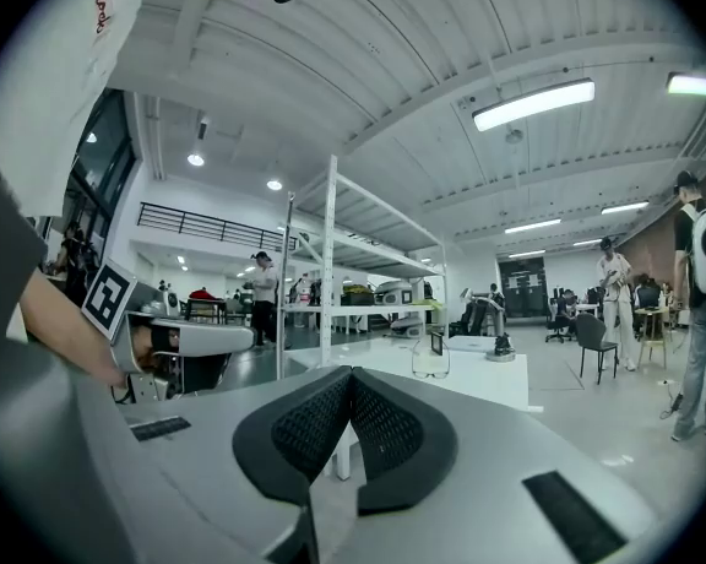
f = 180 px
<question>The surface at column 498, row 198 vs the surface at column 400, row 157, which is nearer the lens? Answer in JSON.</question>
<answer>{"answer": "surface at column 400, row 157"}</answer>
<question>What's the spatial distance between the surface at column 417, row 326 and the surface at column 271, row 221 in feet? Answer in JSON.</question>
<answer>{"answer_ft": 21.1}</answer>
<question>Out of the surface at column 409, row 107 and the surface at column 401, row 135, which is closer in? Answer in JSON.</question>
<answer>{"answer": "surface at column 409, row 107"}</answer>
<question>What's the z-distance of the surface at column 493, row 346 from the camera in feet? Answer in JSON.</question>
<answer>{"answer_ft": 4.4}</answer>
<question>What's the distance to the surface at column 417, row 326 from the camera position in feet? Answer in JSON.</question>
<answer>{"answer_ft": 6.9}</answer>
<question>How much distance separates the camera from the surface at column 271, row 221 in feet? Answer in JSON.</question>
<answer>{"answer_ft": 21.1}</answer>
